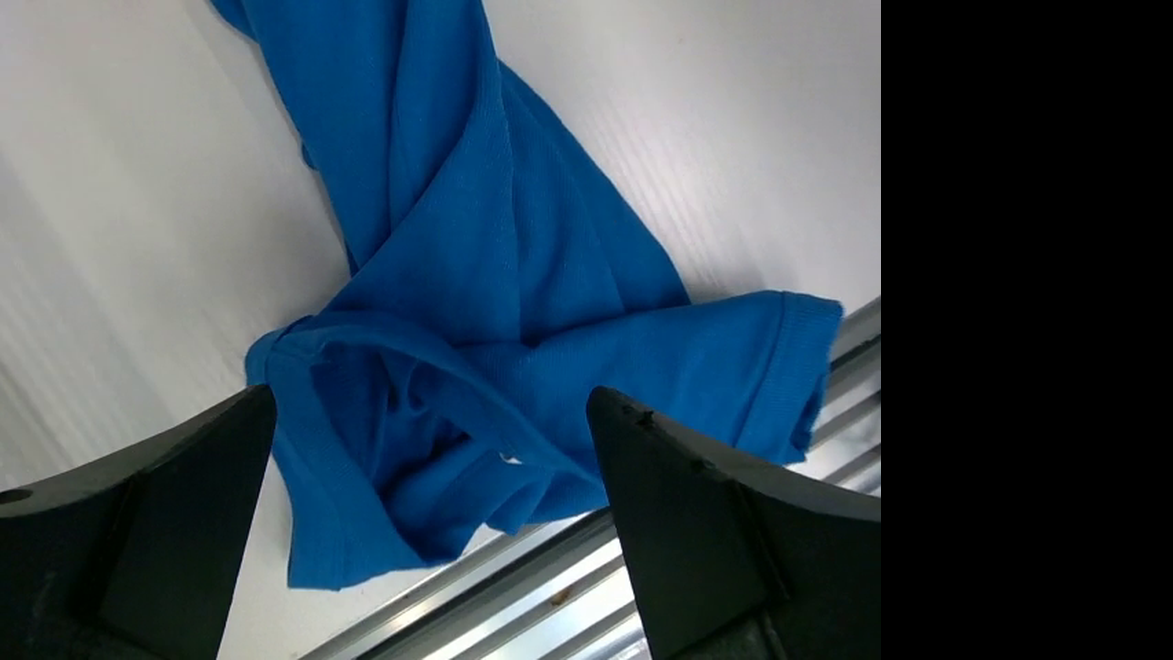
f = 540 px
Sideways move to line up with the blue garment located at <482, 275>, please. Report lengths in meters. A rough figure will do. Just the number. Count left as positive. -0.02
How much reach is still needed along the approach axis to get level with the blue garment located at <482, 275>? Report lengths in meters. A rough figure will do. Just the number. 0.09
